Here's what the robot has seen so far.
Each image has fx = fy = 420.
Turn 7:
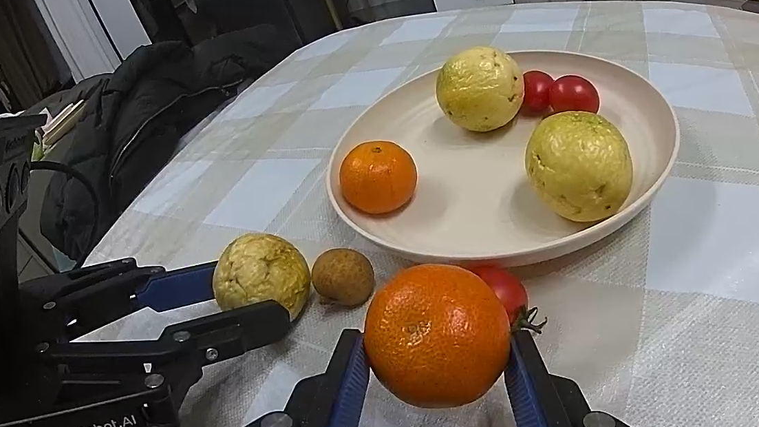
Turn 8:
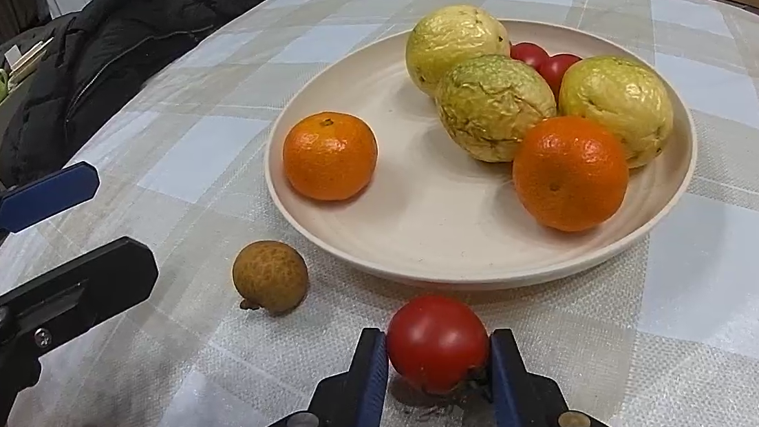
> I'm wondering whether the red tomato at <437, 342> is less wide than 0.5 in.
no
